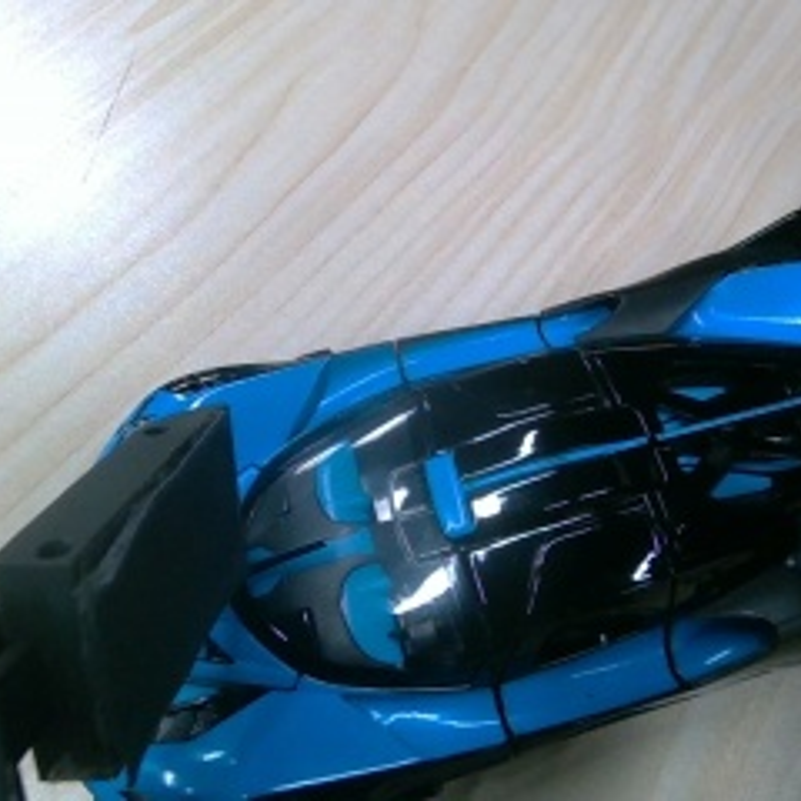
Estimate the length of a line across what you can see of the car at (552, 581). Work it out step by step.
True size ≈ 6.3 cm
Edge pixels: (481, 325), (593, 727)
Apparent size = √((593 - 481)² + (727 - 325)²) = 417 px
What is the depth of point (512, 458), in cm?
9.8
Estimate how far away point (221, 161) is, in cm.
16.7
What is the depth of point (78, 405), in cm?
13.7
